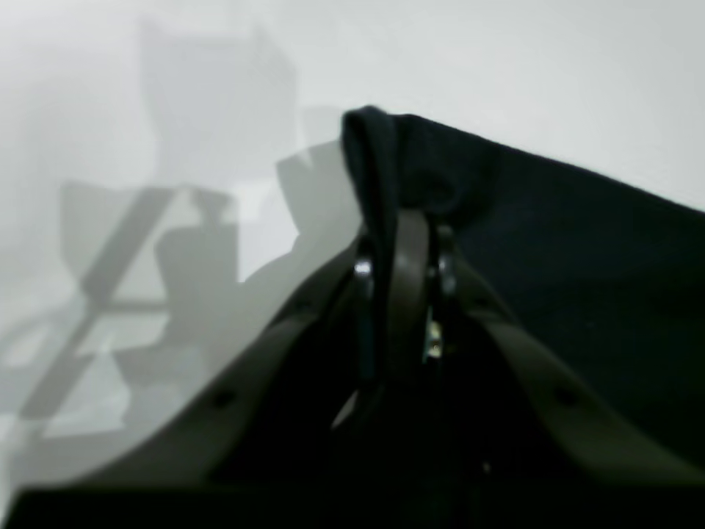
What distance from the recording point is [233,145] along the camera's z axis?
14.4 cm

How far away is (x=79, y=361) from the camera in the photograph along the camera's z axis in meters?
0.14

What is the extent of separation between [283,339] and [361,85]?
106 millimetres

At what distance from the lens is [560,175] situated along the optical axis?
140mm

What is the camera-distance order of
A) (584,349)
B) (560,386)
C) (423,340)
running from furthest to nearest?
(584,349) → (423,340) → (560,386)

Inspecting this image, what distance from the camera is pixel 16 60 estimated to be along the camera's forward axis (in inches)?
5.41

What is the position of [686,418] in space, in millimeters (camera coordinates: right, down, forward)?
(130, 60, 140)

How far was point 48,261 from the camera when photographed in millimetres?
140

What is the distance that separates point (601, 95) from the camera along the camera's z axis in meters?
0.15

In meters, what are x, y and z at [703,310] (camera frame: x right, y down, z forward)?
(0.141, 0.018, 0.144)

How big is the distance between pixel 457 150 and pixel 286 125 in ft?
0.20

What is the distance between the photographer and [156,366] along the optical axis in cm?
14.3

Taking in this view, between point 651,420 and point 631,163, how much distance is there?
10.4cm

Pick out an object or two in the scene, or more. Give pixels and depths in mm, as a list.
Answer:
- t-shirt (650,294): 142 mm

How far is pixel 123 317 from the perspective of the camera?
0.14 meters

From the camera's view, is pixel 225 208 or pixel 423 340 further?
pixel 225 208

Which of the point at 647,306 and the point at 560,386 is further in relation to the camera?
the point at 647,306

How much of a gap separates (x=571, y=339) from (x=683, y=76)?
12.9cm
